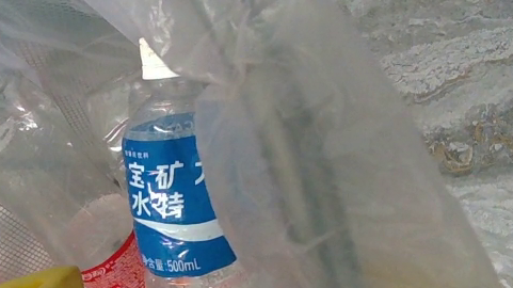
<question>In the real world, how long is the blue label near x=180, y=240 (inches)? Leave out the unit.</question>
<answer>1.7</answer>
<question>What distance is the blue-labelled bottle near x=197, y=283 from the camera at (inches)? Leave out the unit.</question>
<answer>5.1</answer>
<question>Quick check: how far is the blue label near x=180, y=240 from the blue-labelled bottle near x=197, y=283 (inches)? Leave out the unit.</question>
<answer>0.6</answer>
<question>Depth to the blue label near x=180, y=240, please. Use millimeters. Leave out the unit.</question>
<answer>127</answer>
